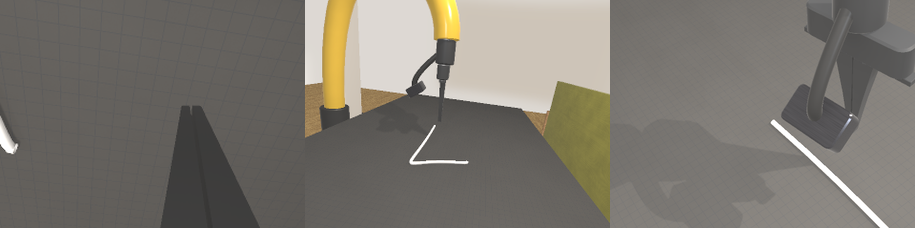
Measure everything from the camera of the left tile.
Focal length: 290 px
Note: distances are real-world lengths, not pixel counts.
### how far the point at x=60, y=12 from the point at x=153, y=74
2.2 inches

### What's the distance from my viewpoint to the point at x=121, y=20?
5.4 inches

### farther from camera: the point at x=62, y=88 than the point at x=9, y=178? Write 1 for yes and 0 for no.
0

### Let me know the depth of the point at x=60, y=12.
5.3 inches

### Distance from the point at x=121, y=20 to the point at x=225, y=117?
3.3 inches

### Estimate the distance from the camera to the point at x=153, y=74.
6.1 inches

### Tell me the distance from the viewpoint to the point at x=26, y=89.
6.5 inches

